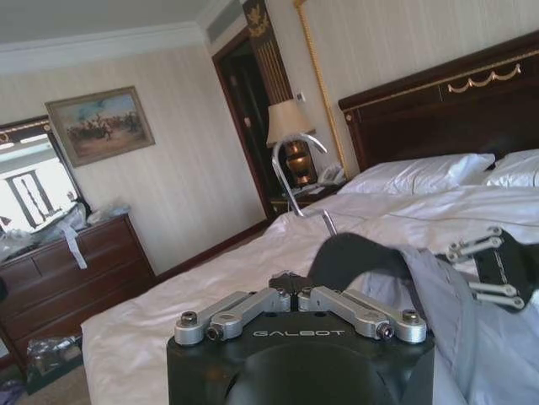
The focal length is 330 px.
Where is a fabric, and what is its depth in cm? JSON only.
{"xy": [439, 173], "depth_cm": 176.4}
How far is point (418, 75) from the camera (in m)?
1.973
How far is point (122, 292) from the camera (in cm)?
293.2
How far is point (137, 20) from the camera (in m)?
3.199
